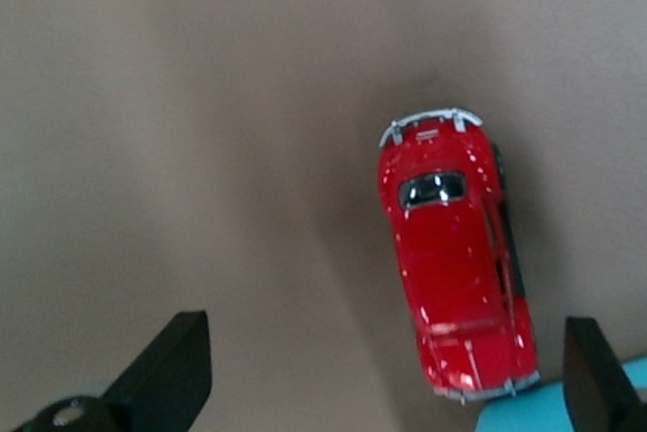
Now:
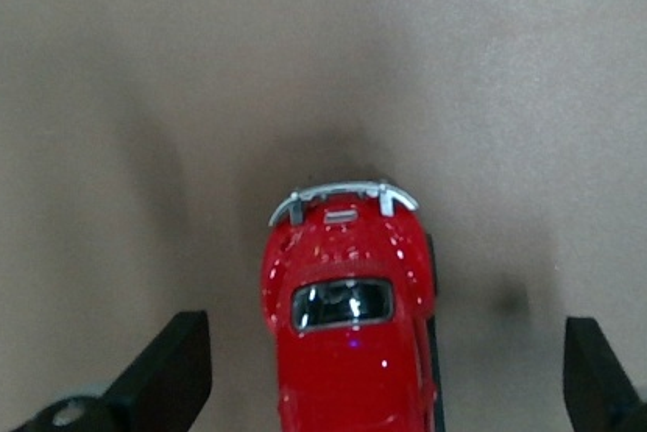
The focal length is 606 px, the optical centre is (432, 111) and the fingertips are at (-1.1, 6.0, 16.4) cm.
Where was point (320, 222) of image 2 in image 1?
[413, 139]
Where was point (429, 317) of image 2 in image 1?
[499, 201]
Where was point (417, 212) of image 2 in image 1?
[483, 127]
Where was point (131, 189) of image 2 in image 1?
[285, 132]
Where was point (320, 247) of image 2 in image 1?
[415, 156]
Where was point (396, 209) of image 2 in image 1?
[467, 126]
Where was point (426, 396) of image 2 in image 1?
[498, 254]
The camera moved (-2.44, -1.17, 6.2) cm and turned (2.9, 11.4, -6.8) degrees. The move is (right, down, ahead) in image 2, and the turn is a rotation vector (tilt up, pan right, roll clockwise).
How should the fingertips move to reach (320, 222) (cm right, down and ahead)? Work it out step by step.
Same point in image 1: (413, 139)
Lens distortion: small
With the camera's turn undone = (413, 139) rotated by (-2.9, -11.4, 6.8) degrees = (285, 161)
Shift in y = 161 - 222 = -61 px
Pixels from centre = 161 - 111 = 50 px
Depth = (focal length * move down - pixels from centre * move ahead) / shift = (606 * (-1.17) - 50 * 6.2) / (-61) = (-709.02 - 310) / (-61) = -1019.02 / (-61) = 16.7 cm
Right of the camera = (x - centre x) * depth / focal length = (320 - 432) * 16.7 / 606 = -3.1 cm
Down from the camera = (y - centre y) * depth / focal length = (222 - 111) * 16.7 / 606 = 3.1 cm
Offset = (right, down, depth) - fingertips = (-3.1, 3.1, 16.7) - (-1.1, 6.0, 16.4) = (-2.0, -2.9, 0.3) cm
If I closed now, would that point be between the fingertips? no
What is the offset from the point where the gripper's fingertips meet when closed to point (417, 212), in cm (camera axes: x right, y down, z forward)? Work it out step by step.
Same point in image 1: (483, 127)
Lens distortion: small
With the camera's turn undone = (483, 127) rotated by (-2.9, -11.4, 6.8) degrees = (358, 157)
Shift in x = 358 - 417 = -59 px
Pixels from centre = 358 - 432 = -74 px
Depth = (focal length * move right - pixels from centre * move ahead) / shift = (606 * (-2.44) - (-74) * 6.2) / (-59) = (-1478.64 - (-458.8)) / (-59) = -1019.84 / (-59) = 17.3 cm
Right of the camera = (x - centre x) * depth / focal length = (417 - 432) * 17.3 / 606 = -0.4 cm
Down from the camera = (y - centre y) * depth / focal length = (212 - 111) * 17.3 / 606 = 2.9 cm
Offset = (right, down, depth) - fingertips = (-0.4, 2.9, 17.3) - (-1.1, 6.0, 16.4) = (0.7, -3.1, 0.9) cm
If I closed now, would that point be between the fingertips? no
